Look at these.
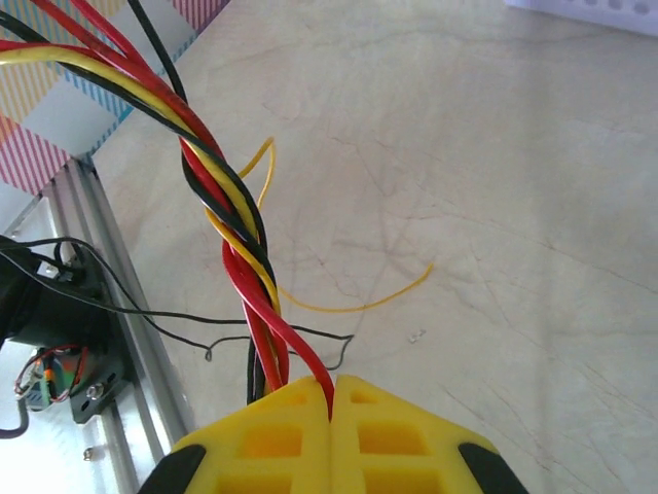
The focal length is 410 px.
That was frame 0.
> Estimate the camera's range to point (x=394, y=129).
Roughly 31.3 cm.
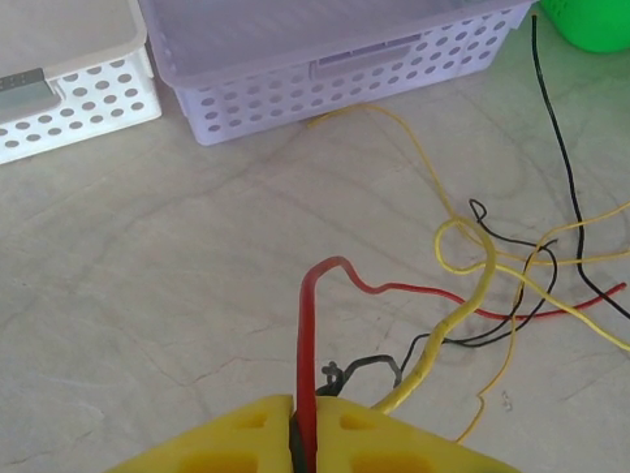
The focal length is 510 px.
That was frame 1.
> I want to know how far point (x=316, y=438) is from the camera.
Roughly 7.5 cm.
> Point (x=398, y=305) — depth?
Roughly 32.6 cm.
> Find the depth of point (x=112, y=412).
Roughly 29.4 cm.
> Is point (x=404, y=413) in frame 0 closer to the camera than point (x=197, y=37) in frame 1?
Yes.
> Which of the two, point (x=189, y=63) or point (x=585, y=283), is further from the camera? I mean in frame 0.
Point (x=189, y=63).
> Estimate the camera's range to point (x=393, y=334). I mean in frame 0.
Roughly 24.9 cm.
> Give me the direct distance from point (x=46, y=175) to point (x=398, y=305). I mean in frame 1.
Roughly 26.1 cm.
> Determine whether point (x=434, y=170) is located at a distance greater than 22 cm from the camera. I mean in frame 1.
Yes.
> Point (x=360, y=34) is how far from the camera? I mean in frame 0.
Roughly 37.9 cm.
